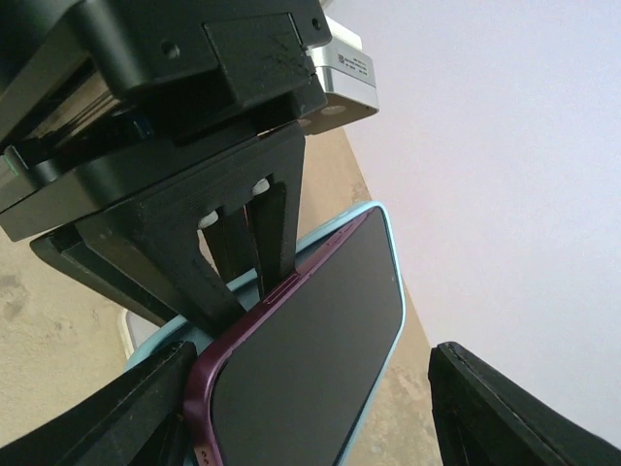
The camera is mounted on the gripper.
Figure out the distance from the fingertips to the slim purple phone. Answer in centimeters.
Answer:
1.7 centimeters
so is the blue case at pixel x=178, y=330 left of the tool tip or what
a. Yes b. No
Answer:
a.
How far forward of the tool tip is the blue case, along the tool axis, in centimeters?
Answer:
1.0 centimeters
